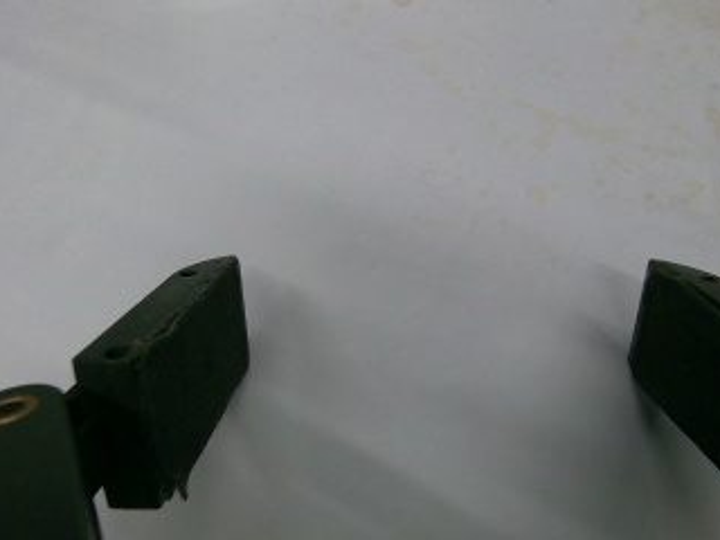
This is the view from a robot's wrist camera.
Q1. Tell which is farther away: the point at (505, 502) or the point at (79, 172).
A: the point at (505, 502)
B: the point at (79, 172)
A1. B

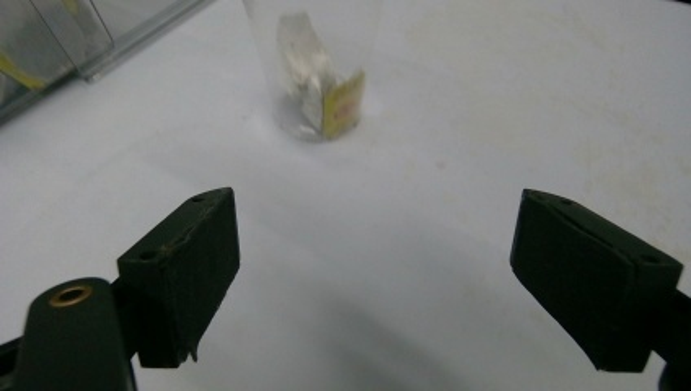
Q2. Tell which is farther away: the point at (287, 360) or the point at (160, 196).
A: the point at (160, 196)
B: the point at (287, 360)
A2. A

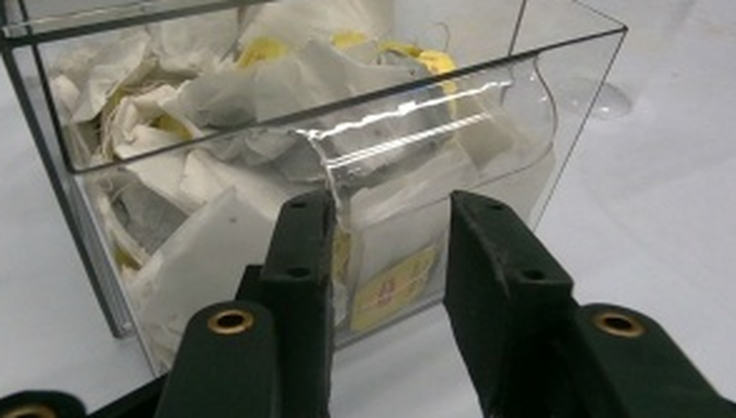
Q3. Tell which is farther away: the point at (679, 266) or the point at (66, 319).
A: the point at (66, 319)
B: the point at (679, 266)
A3. B

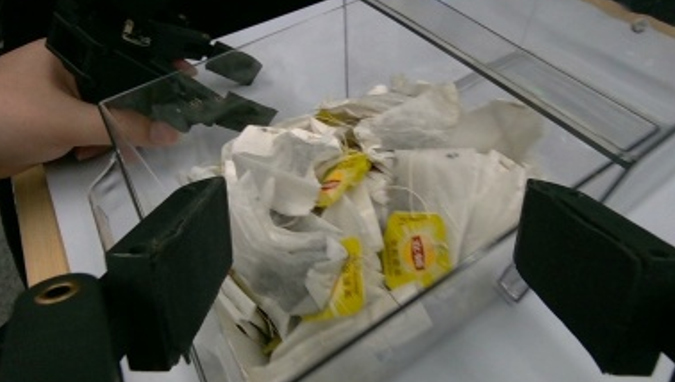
Q4. Tell which is farther away: the point at (168, 277) or the point at (533, 63).
A: the point at (533, 63)
B: the point at (168, 277)
A4. A

